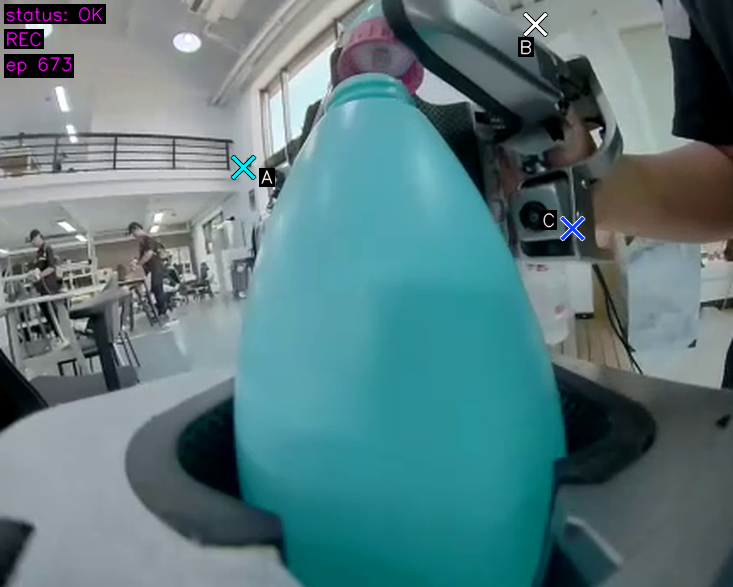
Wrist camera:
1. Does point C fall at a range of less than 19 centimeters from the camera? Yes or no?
Yes
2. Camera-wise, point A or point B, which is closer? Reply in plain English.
That's point B.
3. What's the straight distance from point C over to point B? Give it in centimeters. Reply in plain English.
Roughly 278 centimeters in a straight line.
